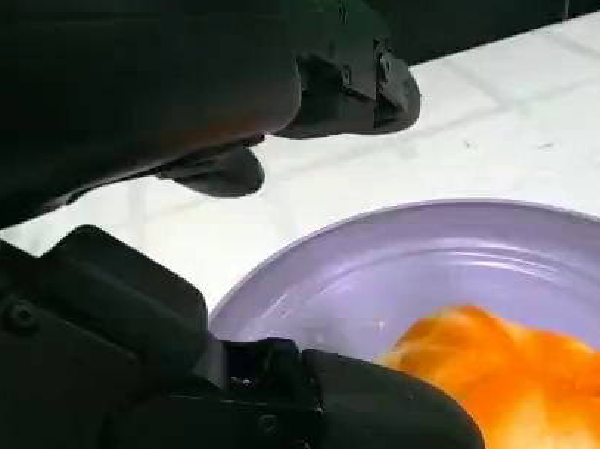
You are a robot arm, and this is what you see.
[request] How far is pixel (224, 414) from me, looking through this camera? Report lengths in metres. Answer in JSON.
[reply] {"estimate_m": 0.092}
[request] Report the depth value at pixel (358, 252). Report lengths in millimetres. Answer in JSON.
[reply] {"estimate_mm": 282}
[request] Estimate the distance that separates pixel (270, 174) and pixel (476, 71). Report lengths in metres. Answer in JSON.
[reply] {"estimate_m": 0.198}
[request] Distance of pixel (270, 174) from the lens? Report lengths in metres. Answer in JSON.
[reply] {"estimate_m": 0.404}
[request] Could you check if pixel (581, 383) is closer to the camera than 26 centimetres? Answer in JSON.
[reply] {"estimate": true}
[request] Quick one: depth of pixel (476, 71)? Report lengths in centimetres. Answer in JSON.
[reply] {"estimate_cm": 47.5}
